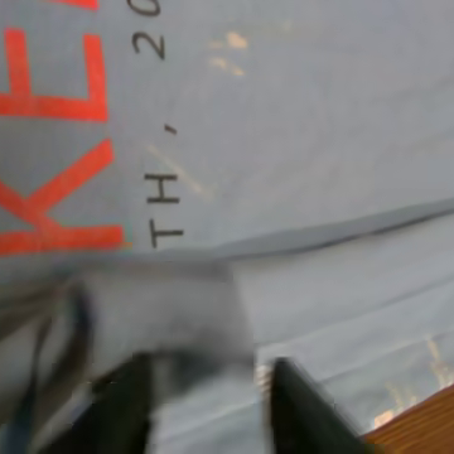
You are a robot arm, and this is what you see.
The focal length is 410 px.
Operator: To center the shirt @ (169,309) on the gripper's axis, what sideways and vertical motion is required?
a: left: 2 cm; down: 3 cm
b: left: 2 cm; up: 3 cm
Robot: a
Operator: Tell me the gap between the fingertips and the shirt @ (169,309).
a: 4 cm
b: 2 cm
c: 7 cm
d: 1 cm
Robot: c
